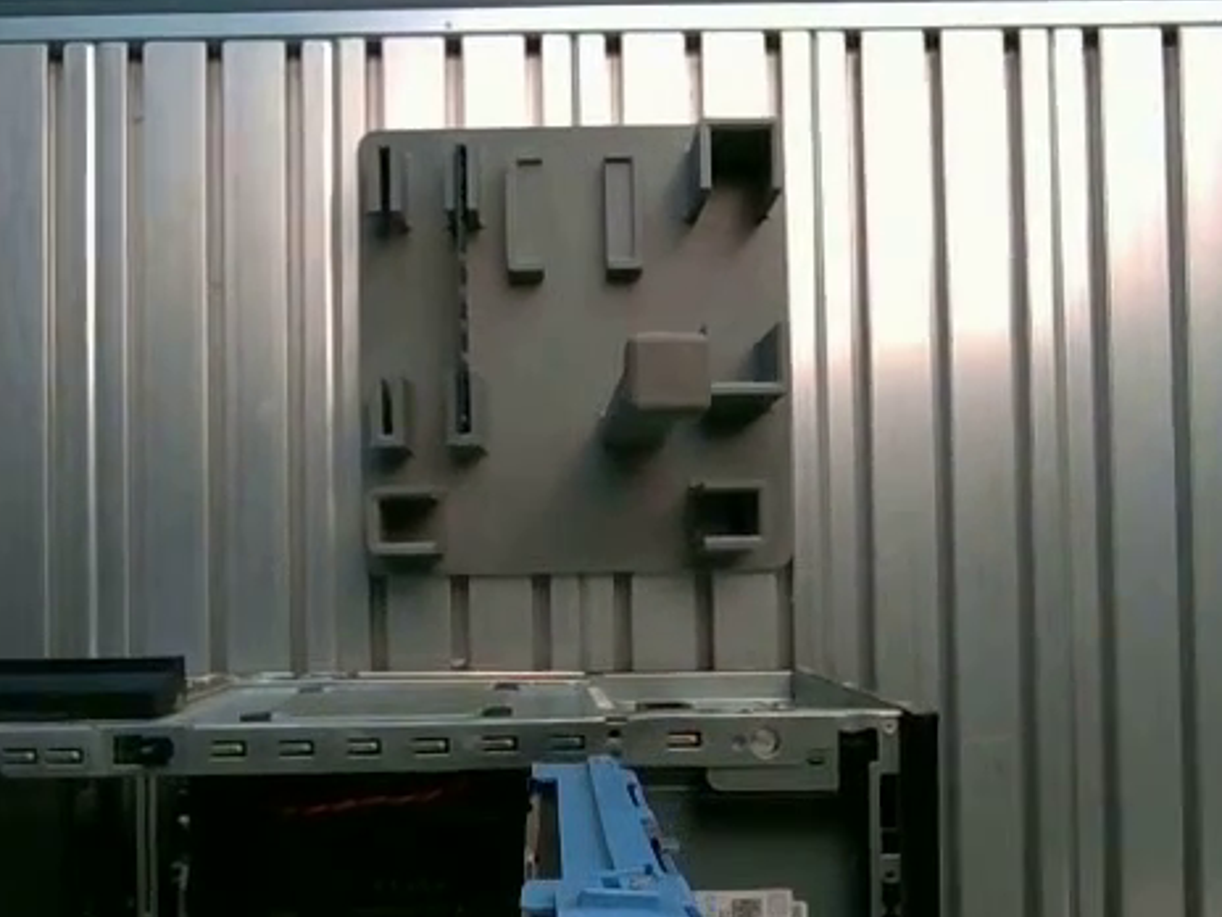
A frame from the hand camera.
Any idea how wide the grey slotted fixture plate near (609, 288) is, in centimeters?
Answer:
20.1 cm
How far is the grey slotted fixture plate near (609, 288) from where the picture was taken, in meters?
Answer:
0.502 m
